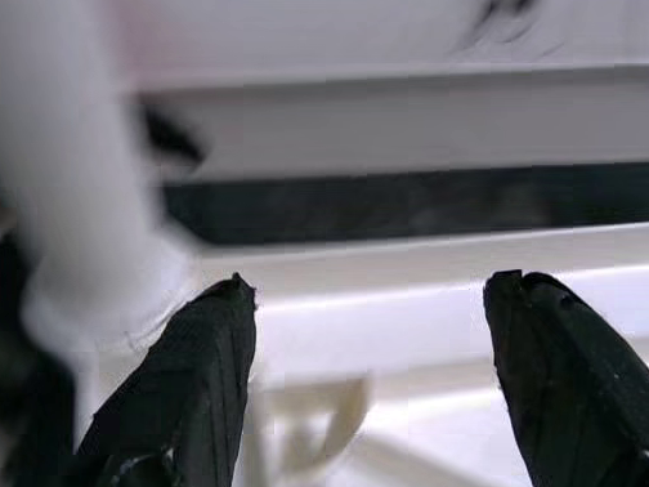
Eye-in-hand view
The vector from the surface at (529, 403) to the surface at (533, 349) has a length of 0.01 meters.
The straight-line distance between the surface at (187, 340) and the surface at (542, 324) is 0.05 meters.
Seen from the camera, the surface at (533, 349) lies at a depth of 0.08 meters.
The range from the camera to the surface at (555, 361) is 0.07 meters.
The straight-line distance between the surface at (630, 384) and the surface at (555, 361) is 0.01 meters.
The surface at (529, 403) sits 0.08 meters from the camera.
Looking through the camera, the surface at (630, 384) is about 0.06 meters away.
The surface at (599, 352) is at a depth of 0.07 meters.
